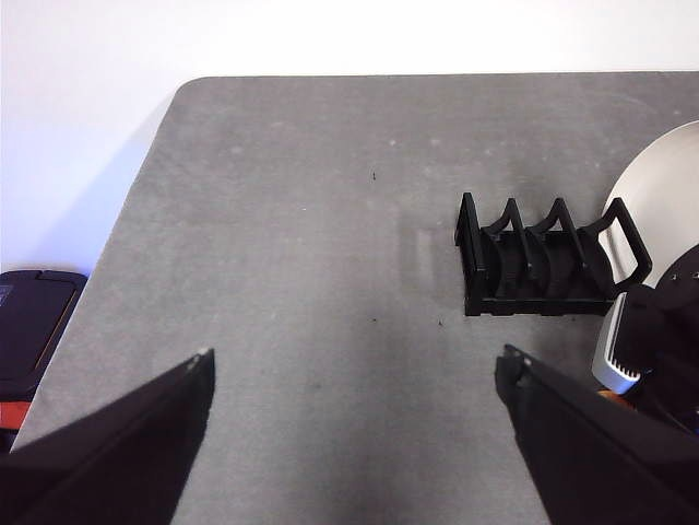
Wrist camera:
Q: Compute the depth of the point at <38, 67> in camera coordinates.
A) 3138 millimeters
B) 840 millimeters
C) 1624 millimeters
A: B
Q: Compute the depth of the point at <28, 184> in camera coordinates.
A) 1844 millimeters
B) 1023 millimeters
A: B
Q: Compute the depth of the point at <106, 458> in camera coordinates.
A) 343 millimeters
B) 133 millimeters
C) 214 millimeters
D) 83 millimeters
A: D
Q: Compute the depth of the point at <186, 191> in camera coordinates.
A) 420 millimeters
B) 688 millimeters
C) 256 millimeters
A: B
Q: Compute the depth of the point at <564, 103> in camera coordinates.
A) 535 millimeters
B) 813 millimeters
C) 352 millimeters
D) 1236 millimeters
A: B
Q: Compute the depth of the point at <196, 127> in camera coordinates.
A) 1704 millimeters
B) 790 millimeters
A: B
